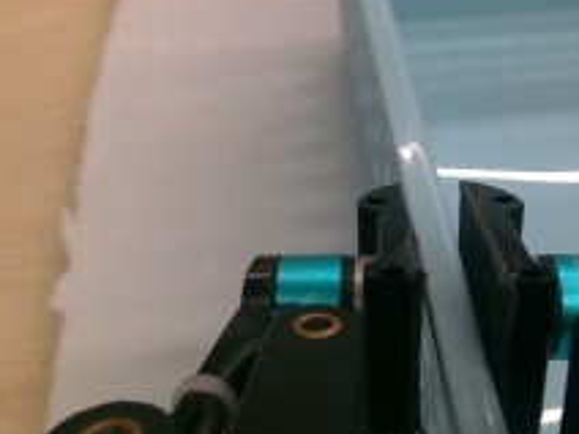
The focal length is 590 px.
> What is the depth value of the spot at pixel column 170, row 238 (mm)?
196mm.
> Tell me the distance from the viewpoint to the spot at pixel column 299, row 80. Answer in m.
0.234m.
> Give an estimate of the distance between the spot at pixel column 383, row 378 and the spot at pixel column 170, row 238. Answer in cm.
12.4cm.
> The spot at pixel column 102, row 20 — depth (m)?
0.292m.
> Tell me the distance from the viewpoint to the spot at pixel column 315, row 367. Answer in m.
0.066m.
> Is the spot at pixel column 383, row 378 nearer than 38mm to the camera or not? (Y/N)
N.
